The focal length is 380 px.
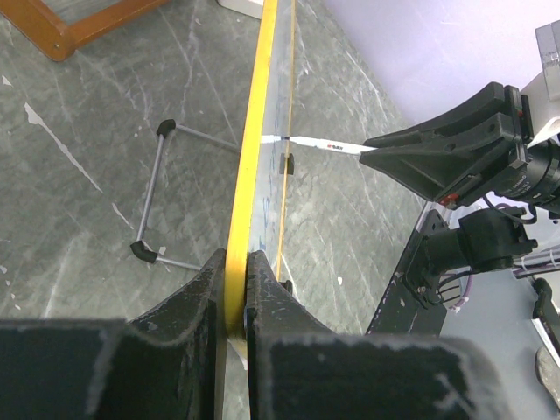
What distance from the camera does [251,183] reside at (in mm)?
125

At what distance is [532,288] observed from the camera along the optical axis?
0.90 meters

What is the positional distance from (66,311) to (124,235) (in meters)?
0.08

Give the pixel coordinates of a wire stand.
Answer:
(152,185)

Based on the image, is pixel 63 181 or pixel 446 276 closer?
pixel 63 181

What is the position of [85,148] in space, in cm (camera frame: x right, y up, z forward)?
(-17.9, 5.7, 33.5)

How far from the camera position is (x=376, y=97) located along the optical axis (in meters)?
0.73

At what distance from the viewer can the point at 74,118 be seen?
1.108 ft

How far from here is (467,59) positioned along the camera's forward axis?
718mm

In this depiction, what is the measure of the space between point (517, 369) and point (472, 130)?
622mm

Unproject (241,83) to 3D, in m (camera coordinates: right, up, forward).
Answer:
(-0.053, 0.168, 0.501)

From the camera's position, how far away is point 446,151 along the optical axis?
1.049ft

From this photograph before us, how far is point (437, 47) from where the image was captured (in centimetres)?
73.0

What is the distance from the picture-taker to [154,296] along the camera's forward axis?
0.33 metres

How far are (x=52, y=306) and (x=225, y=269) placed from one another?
0.764 ft

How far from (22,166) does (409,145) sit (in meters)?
0.33

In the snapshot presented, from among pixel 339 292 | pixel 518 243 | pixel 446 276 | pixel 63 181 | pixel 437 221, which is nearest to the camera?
pixel 63 181

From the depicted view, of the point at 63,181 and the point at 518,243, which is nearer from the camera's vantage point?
the point at 63,181
